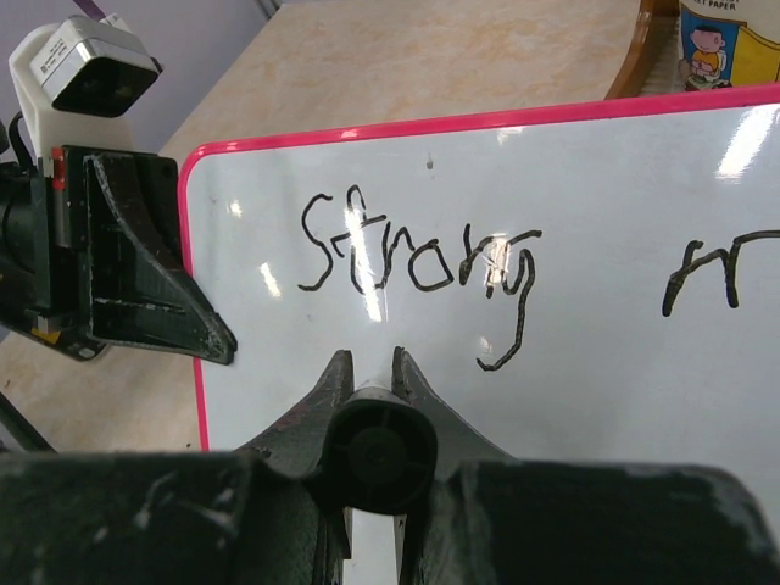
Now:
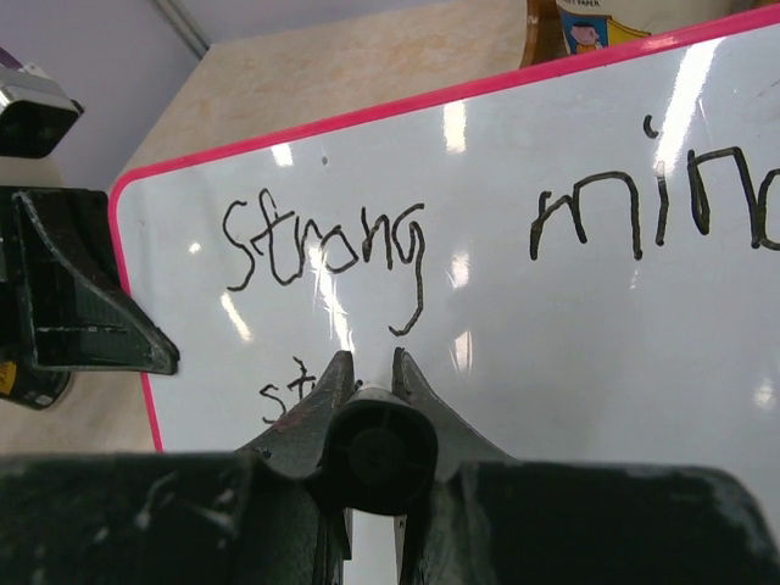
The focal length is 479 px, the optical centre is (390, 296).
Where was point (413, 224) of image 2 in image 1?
[525, 253]
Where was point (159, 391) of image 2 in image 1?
[210, 381]
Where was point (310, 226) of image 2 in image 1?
[402, 234]
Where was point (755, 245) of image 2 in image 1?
out of view
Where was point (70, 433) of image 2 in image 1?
[106, 389]
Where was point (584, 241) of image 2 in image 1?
[734, 306]
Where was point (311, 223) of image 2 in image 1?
[403, 232]
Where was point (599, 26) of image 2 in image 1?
[727, 32]
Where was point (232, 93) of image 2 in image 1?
[299, 58]
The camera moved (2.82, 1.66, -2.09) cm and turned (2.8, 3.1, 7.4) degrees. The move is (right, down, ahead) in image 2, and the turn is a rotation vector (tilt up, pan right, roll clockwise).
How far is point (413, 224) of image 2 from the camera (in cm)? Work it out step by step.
Same point in image 1: (525, 253)
Lens distortion: small
Corrected for the turn = (525, 253) rotated by (-2.8, -3.1, -7.4) degrees = (492, 262)
Disparity in x = 492 − 413 = 79 px
Pixels from centre = 492 − 390 = 102 px
Depth = (focal length × move right − pixels from centre × move ahead) / disparity = (479 × 2.82 − 102 × (-2.09)) / 79 = (1350.78 − (-213.18)) / 79 = 1563.96 / 79 = 19.8 cm
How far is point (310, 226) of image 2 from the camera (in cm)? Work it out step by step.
Same point in image 1: (402, 234)
Lens distortion: small
Corrected for the turn = (402, 234) rotated by (-2.8, -3.1, -7.4) degrees = (370, 258)
Disparity in x = 370 − 310 = 60 px
Pixels from centre = 370 − 390 = -20 px
Depth = (focal length × move right − pixels from centre × move ahead) / disparity = (479 × 2.82 − (-20) × (-2.09)) / 60 = (1350.78 − 41.8) / 60 = 1308.98 / 60 = 21.8 cm
